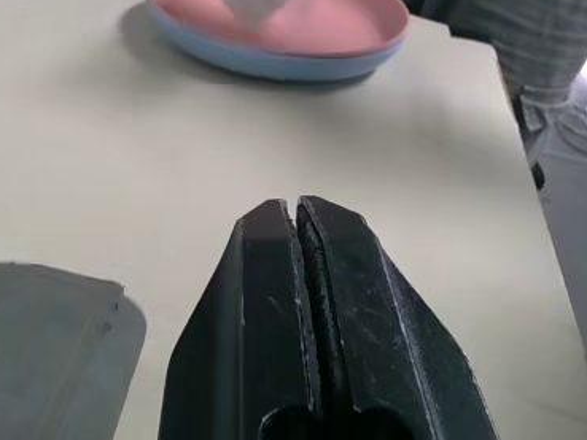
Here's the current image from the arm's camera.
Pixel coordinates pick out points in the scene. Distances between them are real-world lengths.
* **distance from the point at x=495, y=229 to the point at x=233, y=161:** 13.3 cm
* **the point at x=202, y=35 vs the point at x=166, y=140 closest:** The point at x=166, y=140
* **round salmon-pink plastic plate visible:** Yes
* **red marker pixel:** Red marker not visible
